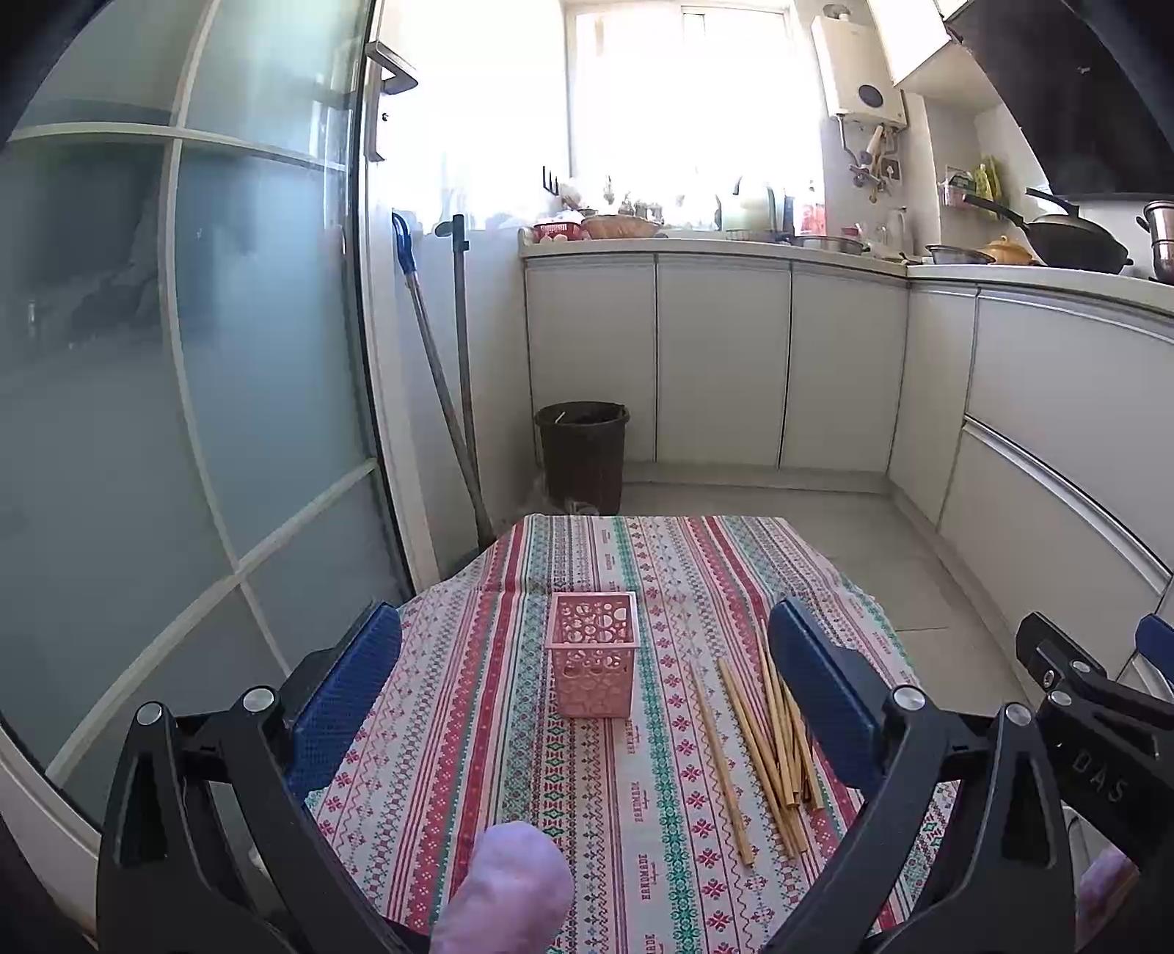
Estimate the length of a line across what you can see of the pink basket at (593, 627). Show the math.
True size: about 6.8 cm
Edge pixels: (550, 655), (634, 655)
Size in the image = 634 - 550 = 84 px
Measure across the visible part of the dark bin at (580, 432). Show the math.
True size: about 21.7 cm
Edge pixels: (542, 453), (623, 460)
Size in the image = sqrt((623 - 542)^2 + (460 - 453)^2) = 81 px
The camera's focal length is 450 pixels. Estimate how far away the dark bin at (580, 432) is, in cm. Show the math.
Depth = focal length * true size / size in the image = 450 * 21.7 / 81 = 120.6 cm
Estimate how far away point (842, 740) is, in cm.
6.7
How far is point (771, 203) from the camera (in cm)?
135.4
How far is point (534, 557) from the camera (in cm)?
64.9
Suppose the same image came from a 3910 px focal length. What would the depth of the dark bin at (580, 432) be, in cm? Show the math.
Depth = focal length * true size / size in the image = 3910 * 21.7 / 81 = 1047.5 cm
